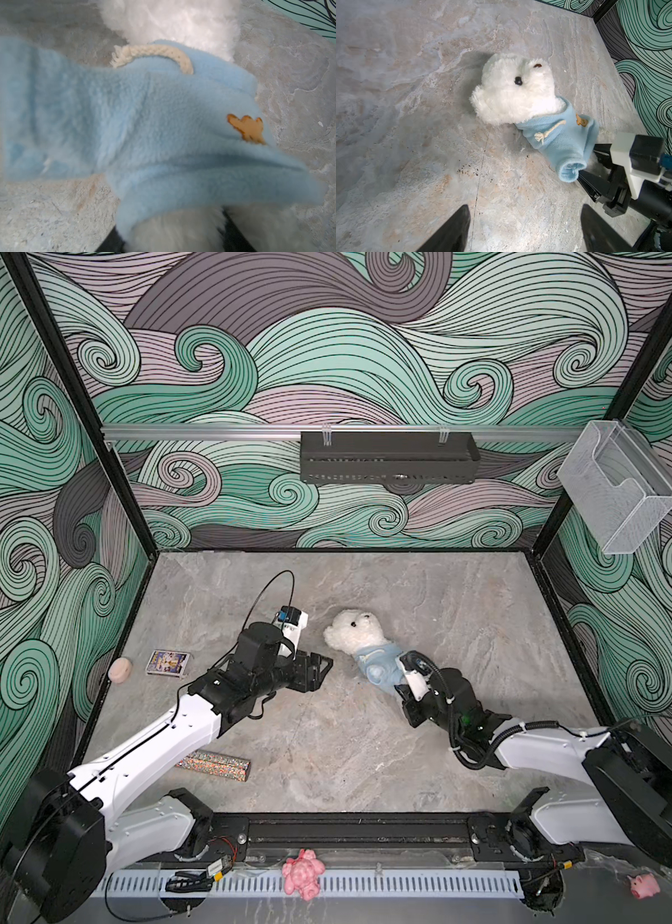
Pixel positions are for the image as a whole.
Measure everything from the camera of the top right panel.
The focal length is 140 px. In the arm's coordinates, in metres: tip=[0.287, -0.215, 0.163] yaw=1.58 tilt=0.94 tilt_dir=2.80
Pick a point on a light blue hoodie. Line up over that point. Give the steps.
Light blue hoodie: pixel (558, 138)
Where the gripper would land: (481, 200)
Offset right in the image: about 0.096 m
Offset up in the image: about 0.082 m
Image right, in the arm's axes = (cos(yaw), sin(yaw)) = (cos(1.58), sin(1.58)) = (-0.009, 1.000)
Image up, in the arm's axes = (-sin(yaw), cos(yaw)) = (-1.000, -0.009)
Move = offset right * image right + offset up * image up = 0.096 * (-0.009, 1.000) + 0.082 * (-1.000, -0.009) = (-0.083, 0.095) m
New position = tip + move = (0.287, -0.215) + (-0.083, 0.095) = (0.204, -0.120) m
Distance to move = sqrt((-0.083)^2 + 0.095^2) = 0.126 m
Lined up already (within 0.02 m)? 0.126 >= 0.02, so no
